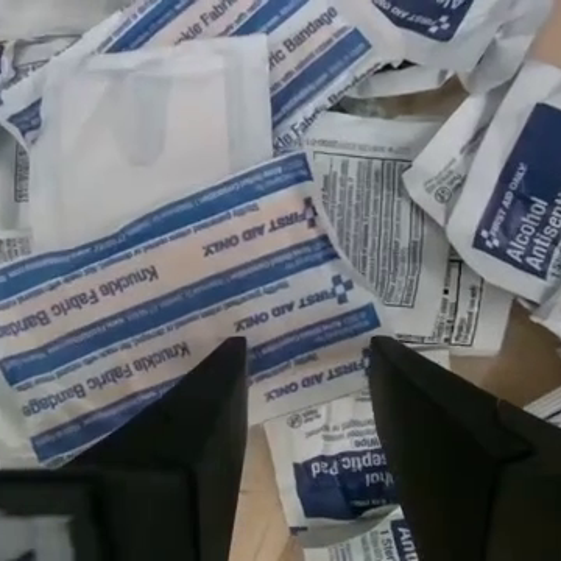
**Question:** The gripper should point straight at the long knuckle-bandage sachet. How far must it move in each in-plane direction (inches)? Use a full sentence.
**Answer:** Aligning the claw with the long knuckle-bandage sachet in the end effector's frame takes 1.4 inches left and 0.5 inches up.

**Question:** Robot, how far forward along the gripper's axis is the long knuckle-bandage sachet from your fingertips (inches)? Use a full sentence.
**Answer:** The approach depth from the fingertips to the long knuckle-bandage sachet is about 0.2 inches.

